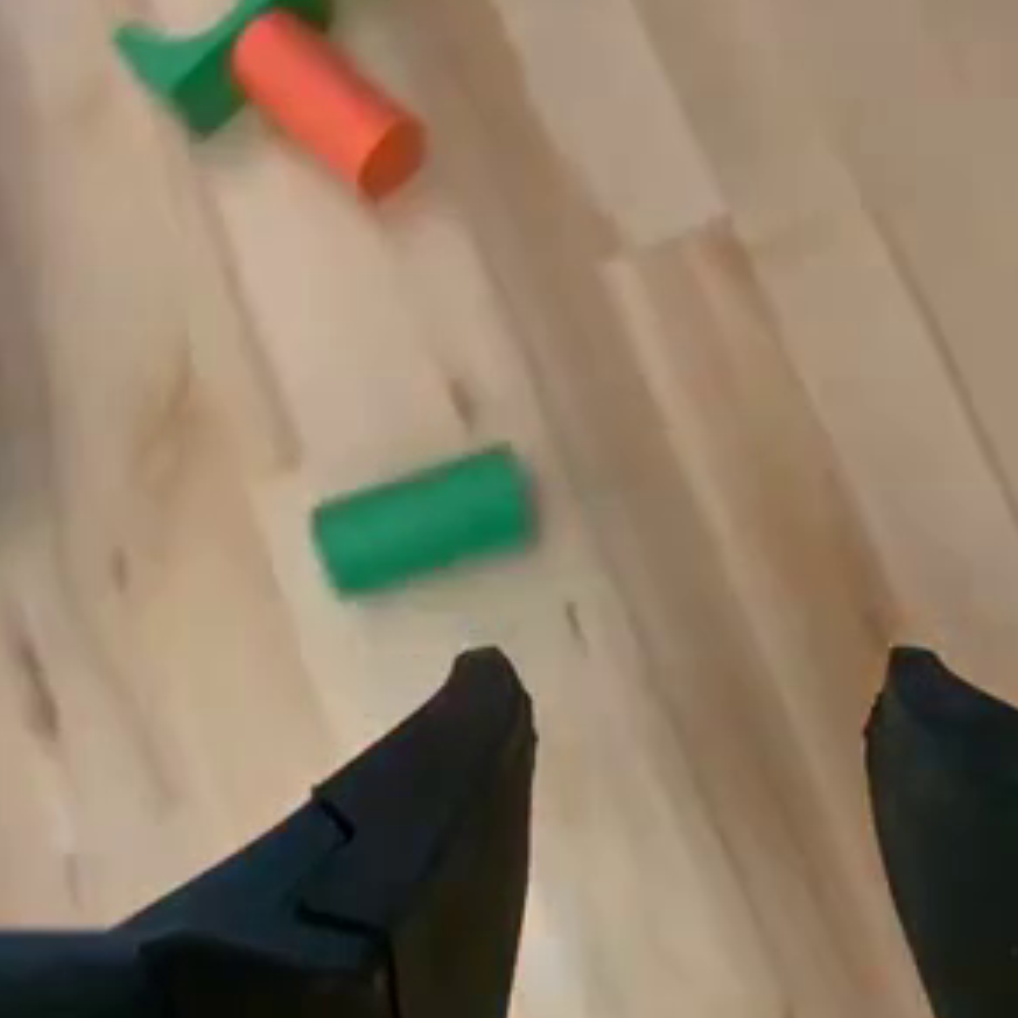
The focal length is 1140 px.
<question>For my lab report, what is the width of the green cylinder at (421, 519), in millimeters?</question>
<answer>29 mm</answer>
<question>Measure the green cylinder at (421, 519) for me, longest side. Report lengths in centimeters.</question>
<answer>6 cm</answer>
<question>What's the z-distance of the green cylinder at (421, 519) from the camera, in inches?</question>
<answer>13 in</answer>
